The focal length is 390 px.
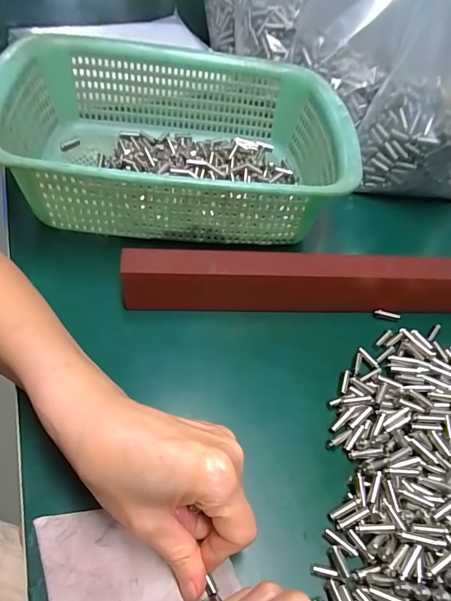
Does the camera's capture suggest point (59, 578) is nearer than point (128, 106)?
Yes

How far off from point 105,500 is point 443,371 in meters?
0.254

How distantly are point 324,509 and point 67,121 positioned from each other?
456mm

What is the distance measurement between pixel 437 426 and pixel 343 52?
0.412 meters

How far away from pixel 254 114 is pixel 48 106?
0.212m

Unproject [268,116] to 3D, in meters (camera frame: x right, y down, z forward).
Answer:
(0.046, -0.182, 0.494)

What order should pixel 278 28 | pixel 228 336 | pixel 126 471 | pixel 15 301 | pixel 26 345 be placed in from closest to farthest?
1. pixel 126 471
2. pixel 26 345
3. pixel 15 301
4. pixel 228 336
5. pixel 278 28

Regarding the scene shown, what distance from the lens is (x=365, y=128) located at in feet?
1.504

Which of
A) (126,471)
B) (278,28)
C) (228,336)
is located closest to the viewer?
(126,471)

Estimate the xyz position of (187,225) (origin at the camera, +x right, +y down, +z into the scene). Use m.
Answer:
(-0.032, -0.052, 0.354)

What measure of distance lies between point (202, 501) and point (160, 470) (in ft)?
0.077

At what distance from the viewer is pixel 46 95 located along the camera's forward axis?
441 millimetres

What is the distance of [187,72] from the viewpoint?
468 millimetres

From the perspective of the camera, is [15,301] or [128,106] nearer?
[15,301]

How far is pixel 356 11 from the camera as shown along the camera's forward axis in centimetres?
46.7

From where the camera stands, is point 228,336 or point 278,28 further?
point 278,28

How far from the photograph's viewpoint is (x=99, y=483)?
16.1cm

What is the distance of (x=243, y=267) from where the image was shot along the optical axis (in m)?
0.305

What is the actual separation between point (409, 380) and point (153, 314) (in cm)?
20.0

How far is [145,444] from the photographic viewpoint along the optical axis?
0.543 ft

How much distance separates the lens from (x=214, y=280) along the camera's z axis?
30.1 centimetres

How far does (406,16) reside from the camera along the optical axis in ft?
1.562

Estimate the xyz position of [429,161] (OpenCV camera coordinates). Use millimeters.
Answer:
(197, -120, 428)
